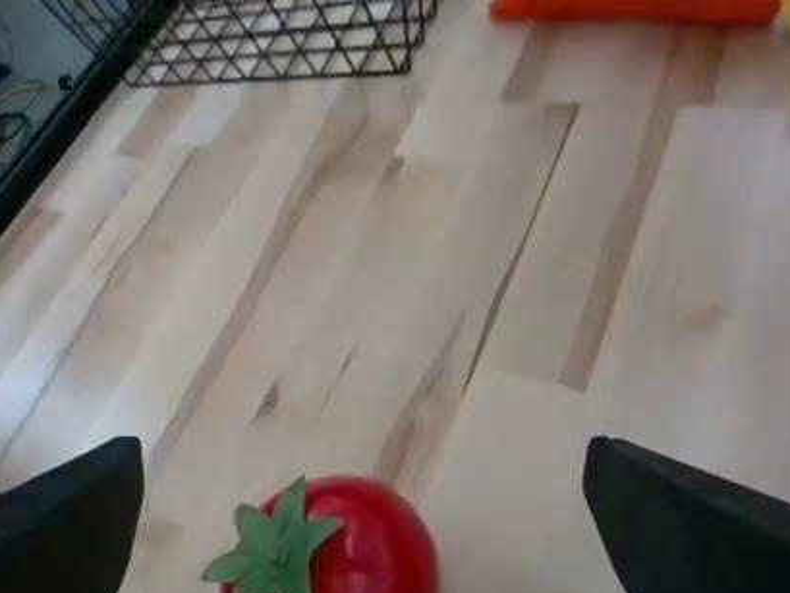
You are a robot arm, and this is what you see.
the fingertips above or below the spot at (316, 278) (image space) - below
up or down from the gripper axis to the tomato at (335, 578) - down
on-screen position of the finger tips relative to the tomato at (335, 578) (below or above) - above
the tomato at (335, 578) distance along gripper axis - 4 centimeters
